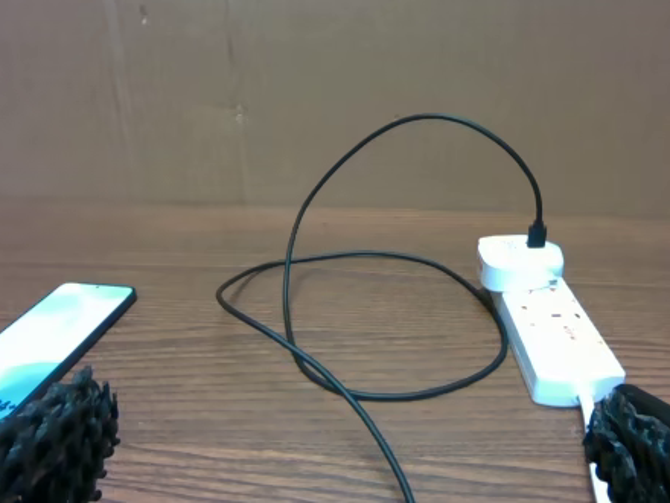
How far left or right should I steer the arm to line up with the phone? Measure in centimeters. Just about 25.2 centimetres left.
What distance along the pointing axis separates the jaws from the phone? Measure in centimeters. About 21.8 centimetres.
